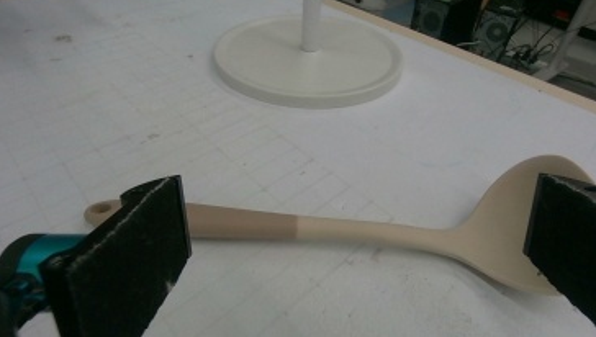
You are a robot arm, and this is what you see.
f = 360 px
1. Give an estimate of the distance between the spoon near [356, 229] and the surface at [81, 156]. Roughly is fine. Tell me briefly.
Roughly 8 in in a straight line.
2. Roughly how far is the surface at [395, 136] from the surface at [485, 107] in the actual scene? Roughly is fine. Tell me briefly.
Estimated: 4 in.
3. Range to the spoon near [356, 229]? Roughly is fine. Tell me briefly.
Maybe 8 in.
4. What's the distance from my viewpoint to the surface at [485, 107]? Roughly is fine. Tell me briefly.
The depth is 13 in.
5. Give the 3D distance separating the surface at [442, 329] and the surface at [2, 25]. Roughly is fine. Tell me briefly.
About 23 in.
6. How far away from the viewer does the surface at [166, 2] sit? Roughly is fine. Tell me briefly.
The surface at [166, 2] sits about 21 in away.
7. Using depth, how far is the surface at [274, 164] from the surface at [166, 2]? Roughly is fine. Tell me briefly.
Somewhere around 15 in.
